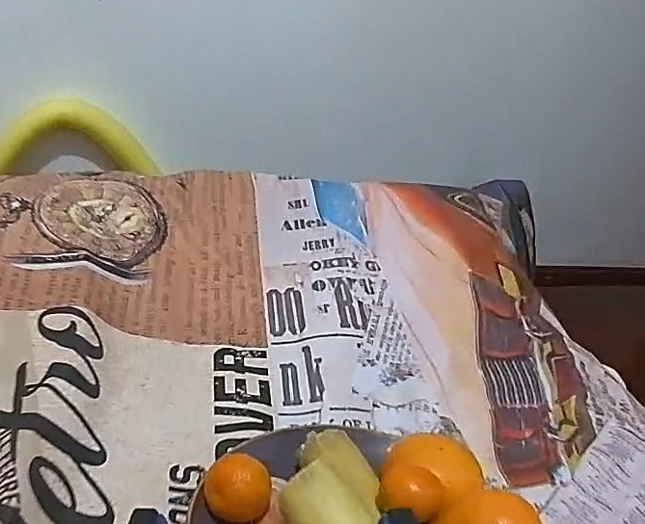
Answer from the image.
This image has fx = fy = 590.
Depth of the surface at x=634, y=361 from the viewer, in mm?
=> 1651
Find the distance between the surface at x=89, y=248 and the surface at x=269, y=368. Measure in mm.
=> 185
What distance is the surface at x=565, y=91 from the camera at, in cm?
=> 157
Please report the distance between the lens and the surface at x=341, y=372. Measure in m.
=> 0.44
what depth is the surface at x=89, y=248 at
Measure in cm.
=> 47
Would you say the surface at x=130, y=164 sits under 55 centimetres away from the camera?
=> no
